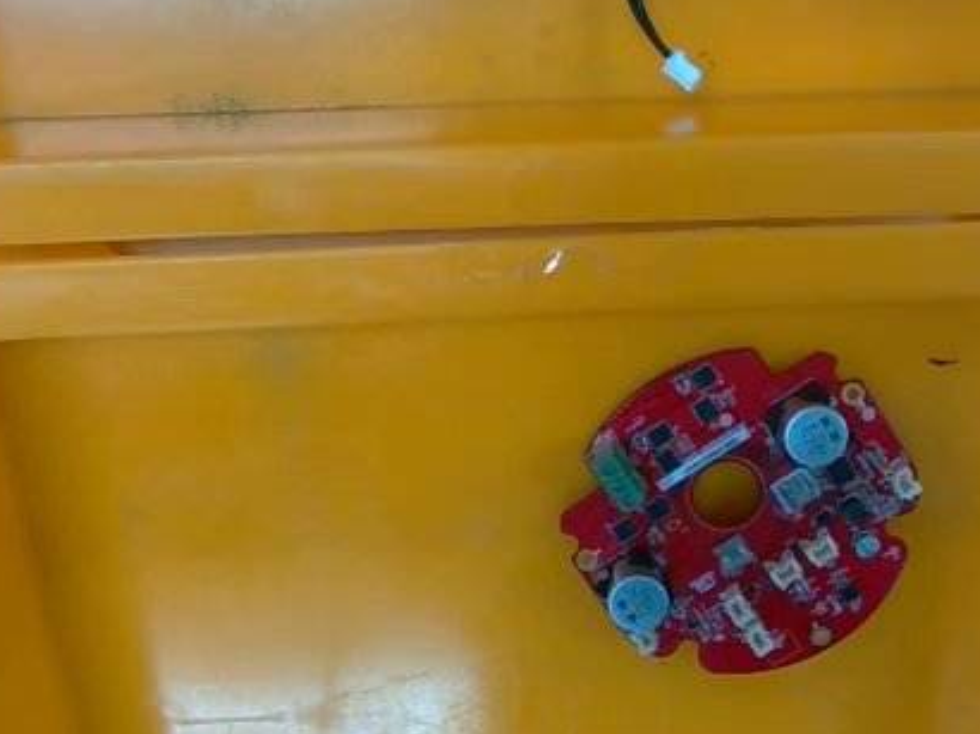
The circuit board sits 262 mm from the camera.
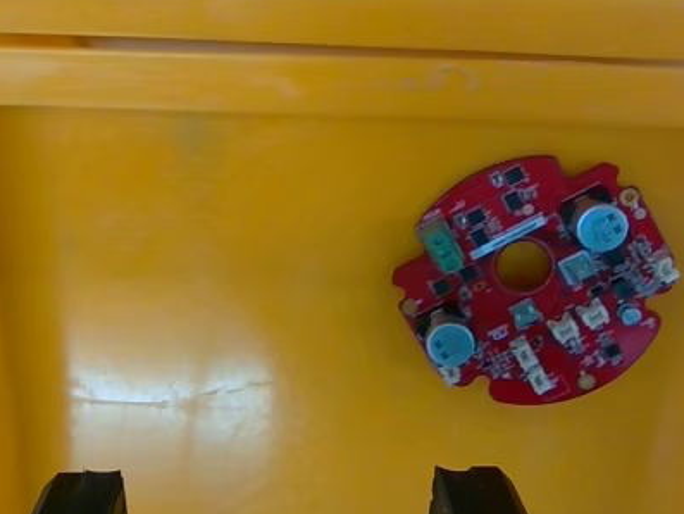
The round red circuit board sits 244 mm from the camera.
